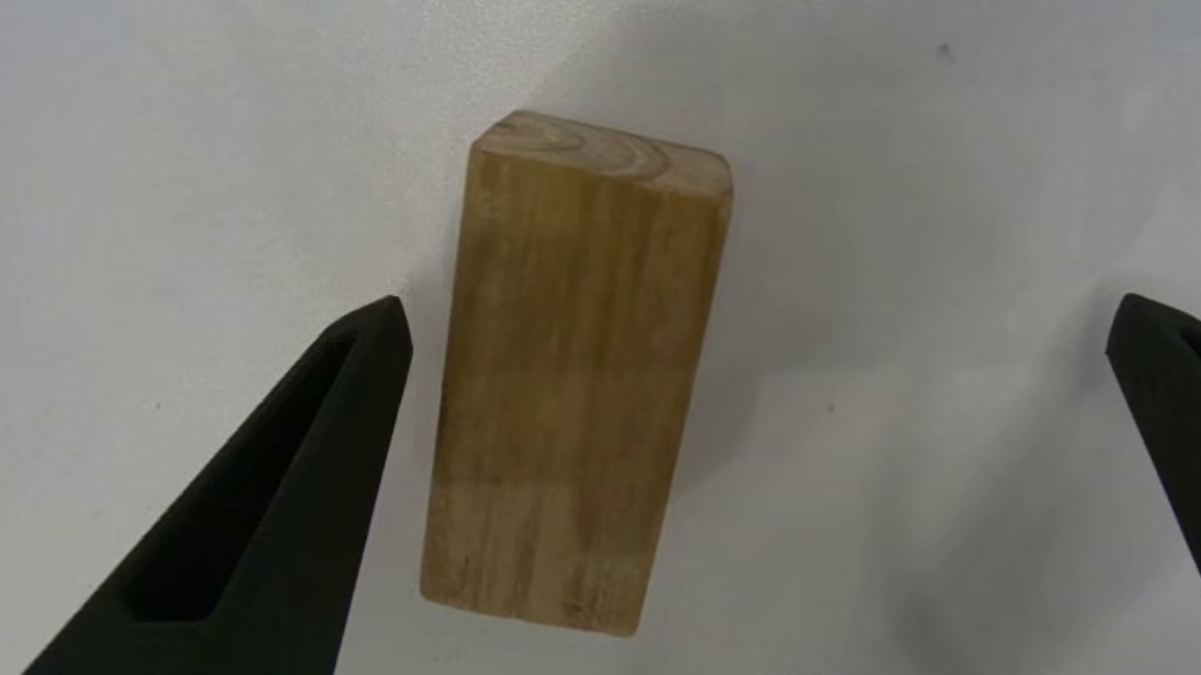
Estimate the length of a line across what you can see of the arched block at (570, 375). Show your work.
True size ≈ 2.8 cm
Opposite edges: (447, 351), (690, 400)
Size in pixels = √((690 - 447)² + (400 - 351)²) = 248 px
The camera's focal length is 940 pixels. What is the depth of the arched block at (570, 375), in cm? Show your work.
Depth = focal length · true size / size in pixels = 940 · 2.8 / 248 = 10.6 cm
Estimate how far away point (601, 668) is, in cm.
16.1
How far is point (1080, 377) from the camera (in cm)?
13.9
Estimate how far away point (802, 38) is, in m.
0.121
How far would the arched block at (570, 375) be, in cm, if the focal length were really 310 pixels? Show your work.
Depth = focal length · true size / size in pixels = 310 · 2.8 / 248 = 3.5 cm
